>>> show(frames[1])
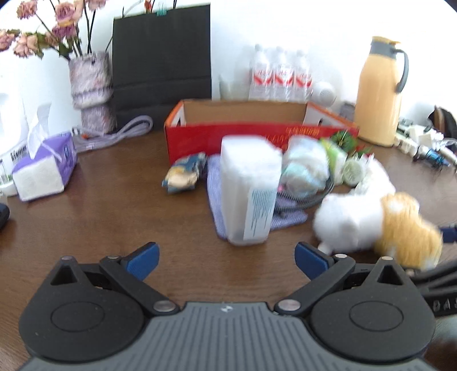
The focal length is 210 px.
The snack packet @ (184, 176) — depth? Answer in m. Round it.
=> 0.26
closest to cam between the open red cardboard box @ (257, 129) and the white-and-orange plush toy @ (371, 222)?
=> white-and-orange plush toy
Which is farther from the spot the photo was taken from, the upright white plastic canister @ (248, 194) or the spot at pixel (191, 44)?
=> spot at pixel (191, 44)
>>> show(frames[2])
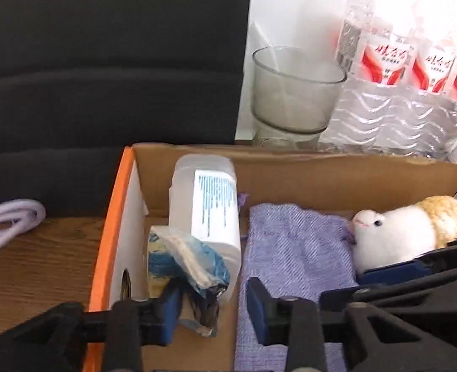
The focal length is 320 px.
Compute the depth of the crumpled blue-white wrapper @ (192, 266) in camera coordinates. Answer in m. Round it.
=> 0.12
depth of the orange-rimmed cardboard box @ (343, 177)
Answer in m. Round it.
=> 0.24
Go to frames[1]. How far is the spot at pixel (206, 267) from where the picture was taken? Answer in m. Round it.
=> 0.18
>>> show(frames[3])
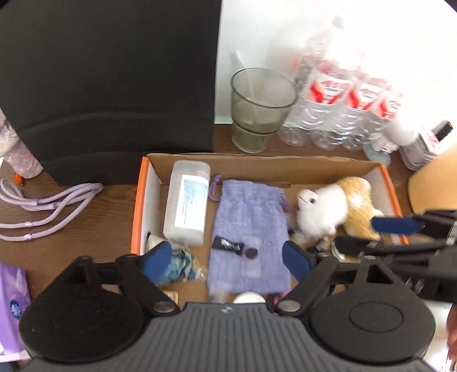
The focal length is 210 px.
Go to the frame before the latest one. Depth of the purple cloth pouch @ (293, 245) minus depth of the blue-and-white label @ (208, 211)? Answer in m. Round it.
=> 0.05
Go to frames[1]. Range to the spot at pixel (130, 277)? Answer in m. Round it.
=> 0.07
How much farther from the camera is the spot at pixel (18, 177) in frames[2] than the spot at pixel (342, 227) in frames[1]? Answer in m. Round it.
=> 0.05
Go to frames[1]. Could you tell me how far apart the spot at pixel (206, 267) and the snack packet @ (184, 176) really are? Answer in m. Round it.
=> 0.13
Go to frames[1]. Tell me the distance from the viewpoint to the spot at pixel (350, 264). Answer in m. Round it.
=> 0.08
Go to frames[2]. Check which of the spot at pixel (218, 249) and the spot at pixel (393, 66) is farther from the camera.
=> spot at pixel (393, 66)
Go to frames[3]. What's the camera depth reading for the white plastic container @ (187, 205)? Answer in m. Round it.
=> 0.21
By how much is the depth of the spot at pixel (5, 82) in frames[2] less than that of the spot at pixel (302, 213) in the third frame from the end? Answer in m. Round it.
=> 0.06
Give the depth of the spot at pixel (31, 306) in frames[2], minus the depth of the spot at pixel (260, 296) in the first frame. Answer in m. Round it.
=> 0.03
